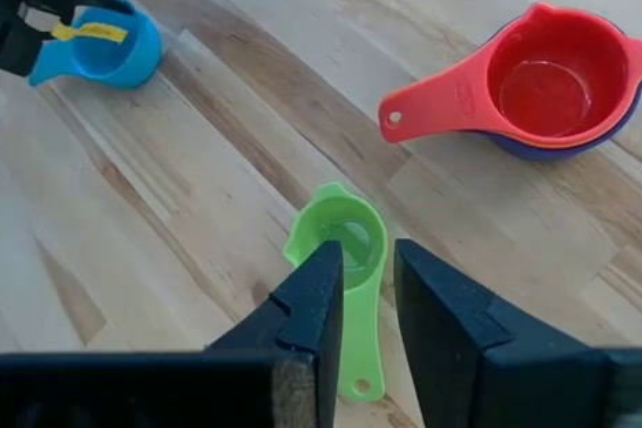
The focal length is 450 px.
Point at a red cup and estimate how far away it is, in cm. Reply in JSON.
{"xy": [543, 90], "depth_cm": 28.6}
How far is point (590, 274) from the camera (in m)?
0.278
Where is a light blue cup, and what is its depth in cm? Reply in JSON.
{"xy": [118, 63], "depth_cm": 37.9}
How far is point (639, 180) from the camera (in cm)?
27.8
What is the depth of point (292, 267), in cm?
33.6
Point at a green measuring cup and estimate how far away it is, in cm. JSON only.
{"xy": [338, 216], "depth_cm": 31.2}
